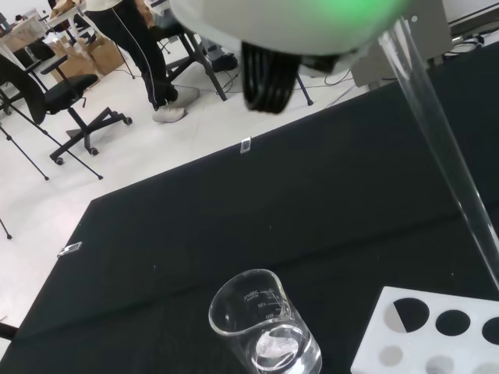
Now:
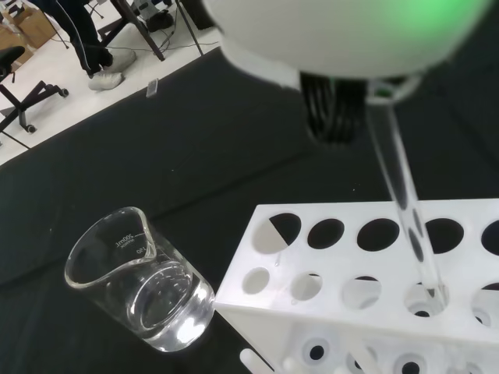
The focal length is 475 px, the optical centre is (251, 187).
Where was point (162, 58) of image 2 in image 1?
[224, 98]
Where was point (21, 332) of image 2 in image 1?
[133, 359]
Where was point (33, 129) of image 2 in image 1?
[96, 152]
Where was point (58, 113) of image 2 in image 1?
[121, 139]
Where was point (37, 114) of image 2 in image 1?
[100, 137]
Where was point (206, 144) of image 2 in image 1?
[302, 207]
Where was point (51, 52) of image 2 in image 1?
[118, 80]
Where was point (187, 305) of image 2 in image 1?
[300, 357]
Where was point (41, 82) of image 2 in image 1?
[107, 108]
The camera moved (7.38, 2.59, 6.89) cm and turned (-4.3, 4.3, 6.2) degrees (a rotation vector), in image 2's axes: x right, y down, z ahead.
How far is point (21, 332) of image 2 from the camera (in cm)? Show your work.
Match in image 1: (133, 359)
Lens distortion: small
Without the rotation = (133, 359) rotated by (4.3, -4.3, -6.2) degrees = (115, 336)
Disparity in x = 115 − 21 = 94 px
Pixels from centre = 115 − 251 = -136 px
Depth = (focal length × move right − pixels from centre × move ahead) ÷ disparity = (475 × 7.38 − (-136) × 6.89) ÷ 94 = (3505.5 − (-937.04)) ÷ 94 = 4442.54 ÷ 94 = 47.3 cm
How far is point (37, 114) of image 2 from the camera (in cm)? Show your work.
Match in image 1: (100, 137)
Lens distortion: small
Without the rotation = (100, 137) rotated by (4.3, -4.3, -6.2) degrees = (51, 118)
Disparity in x = 51 − 37 = 14 px
Pixels from centre = 51 − 251 = -200 px
Depth = (focal length × move right − pixels from centre × move ahead) ÷ disparity = (475 × 7.38 − (-200) × 6.89) ÷ 14 = (3505.5 − (-1378)) ÷ 14 = 4883.5 ÷ 14 = 348.8 cm
